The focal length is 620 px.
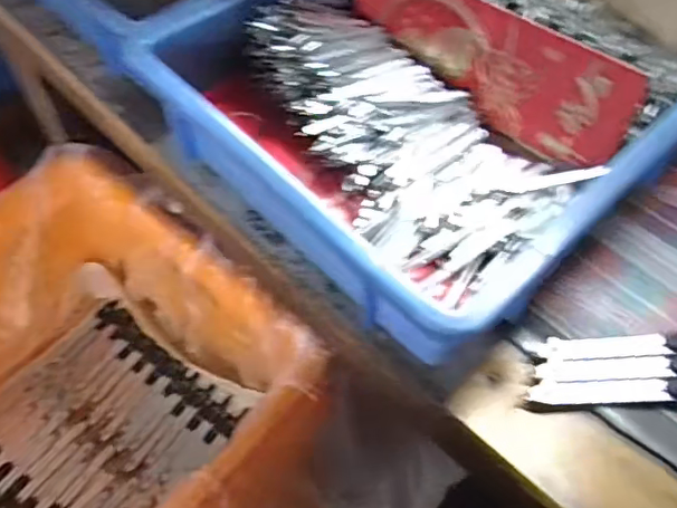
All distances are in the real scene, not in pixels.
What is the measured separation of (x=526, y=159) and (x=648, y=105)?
0.273ft

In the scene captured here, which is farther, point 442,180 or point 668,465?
point 442,180

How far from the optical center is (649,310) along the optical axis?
38.1 centimetres

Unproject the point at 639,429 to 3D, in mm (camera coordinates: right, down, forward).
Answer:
(158, 91, 338)

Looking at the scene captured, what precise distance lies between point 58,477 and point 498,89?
58.5cm

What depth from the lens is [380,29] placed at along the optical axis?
1.592ft

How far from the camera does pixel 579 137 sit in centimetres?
41.9

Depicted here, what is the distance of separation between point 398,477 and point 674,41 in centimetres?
43.8

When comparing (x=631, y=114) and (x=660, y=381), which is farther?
(x=631, y=114)

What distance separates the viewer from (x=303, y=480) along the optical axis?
1.736 feet

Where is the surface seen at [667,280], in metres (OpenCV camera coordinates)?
(0.205, 0.016, 0.398)

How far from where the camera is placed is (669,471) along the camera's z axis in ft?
1.070

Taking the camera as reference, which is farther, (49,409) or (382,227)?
(49,409)

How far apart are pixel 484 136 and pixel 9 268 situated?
0.469 m

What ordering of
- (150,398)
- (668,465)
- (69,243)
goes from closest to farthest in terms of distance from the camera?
1. (668,465)
2. (69,243)
3. (150,398)

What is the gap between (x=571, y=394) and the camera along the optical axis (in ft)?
1.105

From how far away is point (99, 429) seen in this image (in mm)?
694

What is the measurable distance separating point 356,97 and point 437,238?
4.42 inches

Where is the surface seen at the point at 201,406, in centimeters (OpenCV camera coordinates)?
(-15.4, 17.0, 70.1)

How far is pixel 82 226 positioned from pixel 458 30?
419mm

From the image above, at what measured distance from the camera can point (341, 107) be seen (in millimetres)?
417

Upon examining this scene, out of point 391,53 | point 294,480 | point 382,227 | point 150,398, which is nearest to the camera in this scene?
point 382,227

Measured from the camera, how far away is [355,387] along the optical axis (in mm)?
486
